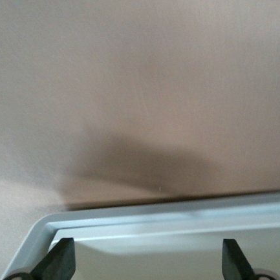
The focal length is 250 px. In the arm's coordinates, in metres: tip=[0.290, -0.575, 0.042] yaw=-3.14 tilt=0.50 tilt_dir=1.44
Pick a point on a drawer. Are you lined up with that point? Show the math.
Drawer: pixel (227, 223)
Spot straight below the gripper: (154, 205)
Gap right in the image ≈ 0.056 m
Gap up in the image ≈ -0.006 m
Image right, in the arm's axes = (cos(yaw), sin(yaw)) = (cos(-3.14), sin(-3.14)) = (-1.000, -0.002)
Image up, in the arm's axes = (-sin(yaw), cos(yaw)) = (0.002, -1.000)
Move = gap right · image right + gap up · image up = 0.056 · (-1.000, -0.002) + (-0.006) · (0.002, -1.000) = (-0.056, 0.006) m
Target = tip + move = (0.290, -0.575) + (-0.056, 0.006) = (0.234, -0.569) m
Length of the move = √((-0.056)² + 0.006²) = 0.056 m
Lined up (within 0.02 m)? 0.056 ≥ 0.02, so no
